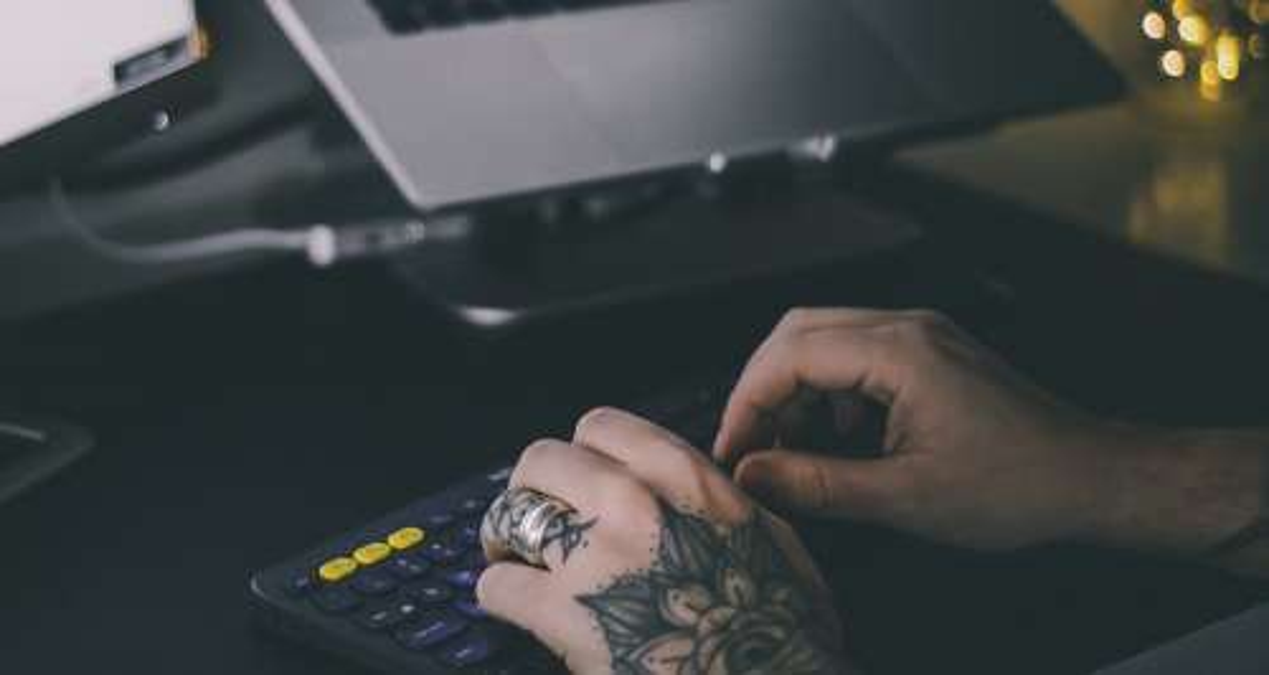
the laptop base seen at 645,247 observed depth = 108.9 centimetres
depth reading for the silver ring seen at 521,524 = 81.1 centimetres
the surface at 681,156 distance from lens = 103.7 centimetres
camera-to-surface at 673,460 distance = 81.6 centimetres
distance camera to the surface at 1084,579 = 85.9 centimetres
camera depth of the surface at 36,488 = 91.8 centimetres
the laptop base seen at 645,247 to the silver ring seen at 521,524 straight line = 29.7 centimetres
